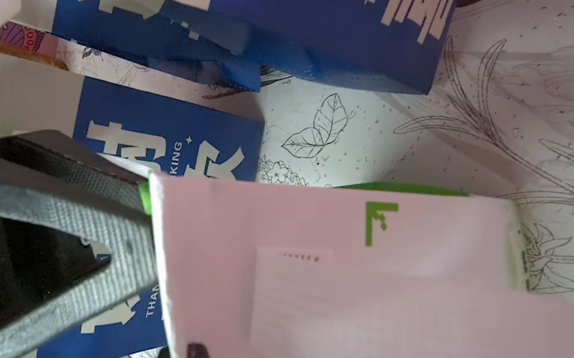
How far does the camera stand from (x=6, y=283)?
98 millimetres

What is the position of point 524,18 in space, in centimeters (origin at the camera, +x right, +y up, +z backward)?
(14.6, 9.9, -29.1)

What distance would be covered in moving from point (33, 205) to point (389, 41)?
21.1 cm

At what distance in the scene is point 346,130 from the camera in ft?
1.13

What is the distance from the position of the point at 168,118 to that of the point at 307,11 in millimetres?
144

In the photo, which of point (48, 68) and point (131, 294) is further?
point (48, 68)

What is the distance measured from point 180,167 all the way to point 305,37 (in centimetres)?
15.6

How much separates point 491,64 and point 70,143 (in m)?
0.28

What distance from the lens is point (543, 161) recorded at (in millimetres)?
286

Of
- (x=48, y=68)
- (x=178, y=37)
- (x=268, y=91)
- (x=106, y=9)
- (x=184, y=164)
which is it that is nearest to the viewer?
(x=48, y=68)

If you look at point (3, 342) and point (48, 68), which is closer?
point (3, 342)

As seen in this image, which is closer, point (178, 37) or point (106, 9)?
point (106, 9)

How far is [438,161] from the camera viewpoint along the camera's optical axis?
312 millimetres

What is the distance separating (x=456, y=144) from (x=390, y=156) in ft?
0.14

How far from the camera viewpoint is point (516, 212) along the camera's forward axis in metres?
0.29

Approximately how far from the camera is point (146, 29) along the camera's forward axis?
263 millimetres

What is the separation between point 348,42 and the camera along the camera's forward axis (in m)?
0.22

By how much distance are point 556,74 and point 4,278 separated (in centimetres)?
31.8

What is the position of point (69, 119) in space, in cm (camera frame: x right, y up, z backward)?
(-14.9, 3.8, -23.0)

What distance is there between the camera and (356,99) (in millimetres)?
341

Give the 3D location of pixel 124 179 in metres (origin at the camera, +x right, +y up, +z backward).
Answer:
(-0.050, 0.000, -0.109)

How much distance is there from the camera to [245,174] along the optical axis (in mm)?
370

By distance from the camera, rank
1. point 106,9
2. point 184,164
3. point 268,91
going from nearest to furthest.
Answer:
1. point 106,9
2. point 184,164
3. point 268,91
